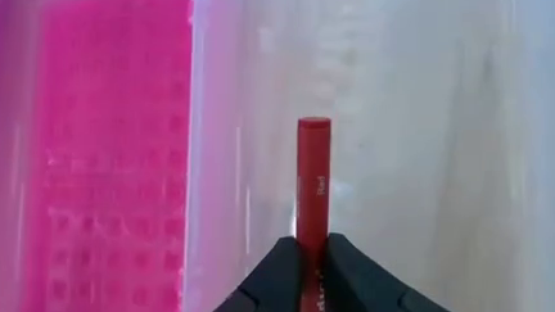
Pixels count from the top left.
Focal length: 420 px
* **straight-line distance the thin red pen seen at (311, 175) to the surface at (140, 231):** 14 centimeters.
* **farther of the thin red pen seen at (311, 175) and the surface at (445, 191):** The surface at (445, 191).
* **3D dist the surface at (463, 218) to the surface at (246, 190):** 9 centimeters.
* **far object the surface at (365, 276) vs the surface at (163, 283):** The surface at (163, 283).
